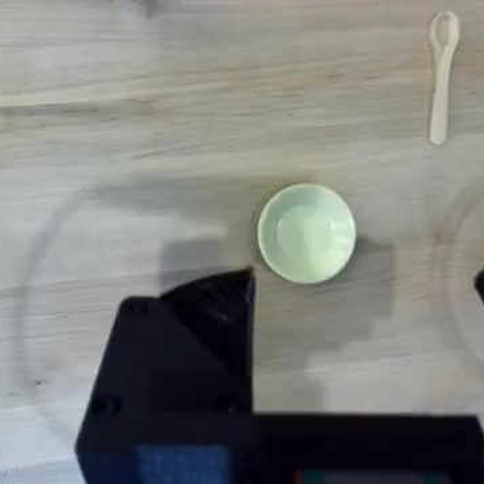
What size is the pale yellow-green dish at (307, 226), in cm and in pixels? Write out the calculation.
Real size ~ 8.0 cm
Edge pixels: (306, 183), (306, 283)
Size in pixels = 283 - 183 = 100 px
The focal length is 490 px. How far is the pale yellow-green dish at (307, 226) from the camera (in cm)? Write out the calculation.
Depth = focal length * real size / size in pixels = 490 * 8.0 / 100 = 39.2 cm
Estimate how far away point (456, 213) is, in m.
0.418
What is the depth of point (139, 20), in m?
0.383
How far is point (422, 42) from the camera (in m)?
0.412
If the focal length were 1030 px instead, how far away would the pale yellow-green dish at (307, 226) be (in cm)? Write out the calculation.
Depth = focal length * real size / size in pixels = 1030 * 8.0 / 100 = 82.4 cm
